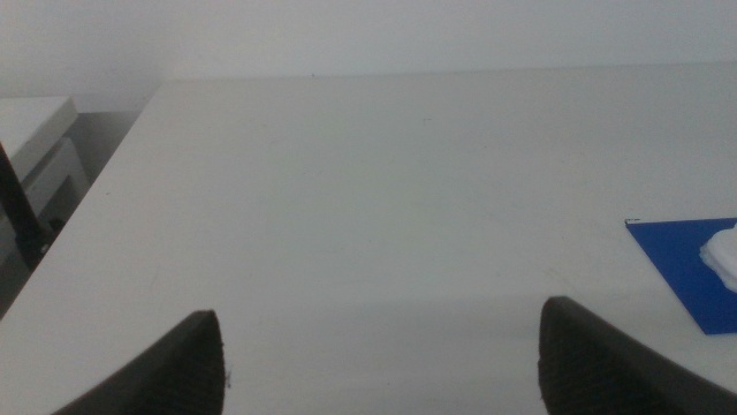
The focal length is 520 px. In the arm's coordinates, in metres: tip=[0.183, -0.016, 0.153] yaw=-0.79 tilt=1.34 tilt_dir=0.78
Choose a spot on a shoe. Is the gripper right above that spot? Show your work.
Shoe: at (724, 256)
Spot straight below the gripper: below the image
Error right in the image ≈ 0.209 m
Error up in the image ≈ 0.158 m
Image right, in the arm's axes = (cos(yaw), sin(yaw)) = (cos(-0.79), sin(-0.79)) = (0.704, -0.710)
Image up, in the arm's axes = (-sin(yaw), cos(yaw)) = (0.710, 0.704)
Move = error right · image right + error up · image up = 0.209 · (0.704, -0.710) + 0.158 · (0.710, 0.704) = (0.259, -0.037) m
Goal = tip + move = (0.183, -0.016) + (0.259, -0.037) = (0.442, -0.053) m
Distance to move = √(0.259² + (-0.037)²) = 0.262 m
Lined up (within 0.02 m)? 0.262 ≥ 0.02, so no
